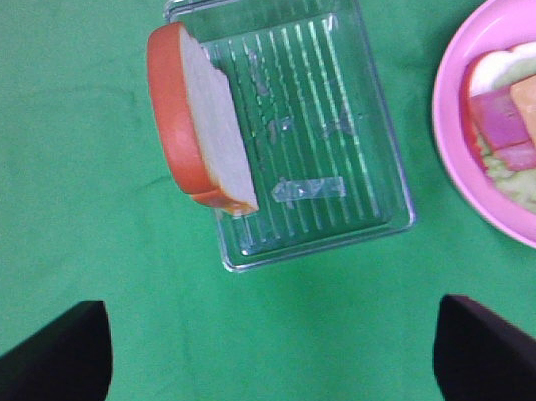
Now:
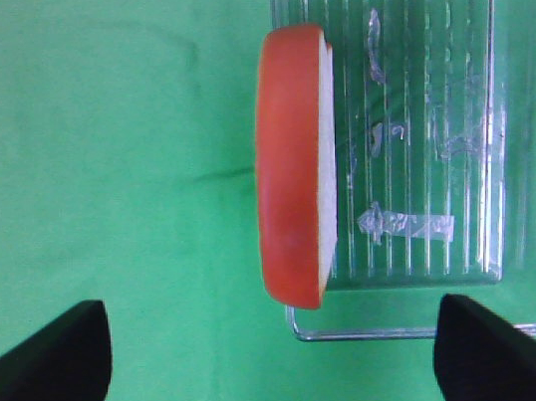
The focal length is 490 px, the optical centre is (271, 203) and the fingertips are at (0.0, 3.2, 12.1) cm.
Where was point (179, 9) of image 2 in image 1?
[119, 71]
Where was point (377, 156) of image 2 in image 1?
[275, 145]
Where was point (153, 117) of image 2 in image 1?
[110, 147]
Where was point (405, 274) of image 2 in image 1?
[317, 229]
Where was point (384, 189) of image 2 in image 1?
[286, 167]
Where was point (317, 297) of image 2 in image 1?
[210, 182]
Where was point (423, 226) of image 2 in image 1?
[321, 187]
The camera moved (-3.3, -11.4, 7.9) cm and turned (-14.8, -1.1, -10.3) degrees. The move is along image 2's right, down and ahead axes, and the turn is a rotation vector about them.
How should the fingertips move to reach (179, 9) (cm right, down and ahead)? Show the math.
Match in image 1: (119, 71)
Lens distortion: small
Without the rotation = (119, 71) rotated by (14.8, 1.1, 10.3) degrees = (153, -105)
Parallax in y = -105 - 9 = -114 px
Pixels from centre = -105 - 203 = -308 px
Depth = (focal length × move down - pixels from centre × move ahead) / parallax = (490 × (-11.4) - (-308) × 7.9) / (-114) = (-5586 - (-2433.2)) / (-114) = -3152.8 / (-114) = 27.7 cm
Right of the camera = (x - centre x) × depth / focal length = (179 - 271) × 27.7 / 490 = -5.2 cm
Down from the camera = (y - centre y) × depth / focal length = (9 - 203) × 27.7 / 490 = -11.0 cm
Offset = (right, down, depth) - fingertips = (-5.2, -11.0, 27.7) - (0.0, 3.2, 12.1) = (-5.2, -14.2, 15.6) cm
Between the fingers? no
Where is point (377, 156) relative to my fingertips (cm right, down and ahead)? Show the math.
Match in image 1: (275, 145)
Lens distortion: small
Without the rotation = (275, 145) rotated by (14.8, 1.1, 10.3) degrees = (308, 13)
Parallax in y = 13 - 156 = -143 px
Pixels from centre = 13 - 203 = -190 px
Depth = (focal length × move down - pixels from centre × move ahead) / parallax = (490 × (-11.4) - (-190) × 7.9) / (-143) = (-5586 - (-1501)) / (-143) = -4085 / (-143) = 28.6 cm
Right of the camera = (x - centre x) × depth / focal length = (377 - 271) × 28.6 / 490 = 6.2 cm
Down from the camera = (y - centre y) × depth / focal length = (156 - 203) × 28.6 / 490 = -2.7 cm
Offset = (right, down, depth) - fingertips = (6.2, -2.7, 28.6) - (0.0, 3.2, 12.1) = (6.2, -5.9, 16.5) cm
Between the fingers? no
